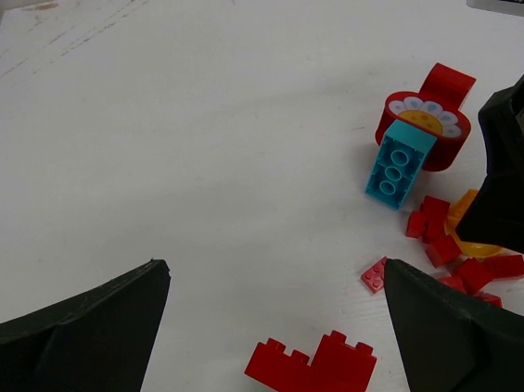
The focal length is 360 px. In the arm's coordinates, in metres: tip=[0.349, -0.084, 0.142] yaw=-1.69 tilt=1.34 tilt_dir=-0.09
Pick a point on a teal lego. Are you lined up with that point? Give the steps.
Teal lego: pixel (405, 148)
Where the gripper would land, going straight down: (300, 325)
Offset right in the image ≈ 0.079 m
Offset up in the image ≈ 0.104 m
Image right, in the arm's axes = (cos(yaw), sin(yaw)) = (cos(-1.69), sin(-1.69)) = (-0.119, -0.993)
Image up, in the arm's axes = (-sin(yaw), cos(yaw)) = (0.993, -0.119)
Move = offset right × image right + offset up × image up = 0.079 × (-0.119, -0.993) + 0.104 × (0.993, -0.119) = (0.094, -0.091) m
Target = tip + move = (0.349, -0.084) + (0.094, -0.091) = (0.443, -0.175) m
Length of the move = √(0.094² + (-0.091)²) = 0.131 m
Lined up (within 0.02 m)? 0.131 ≥ 0.02, so no
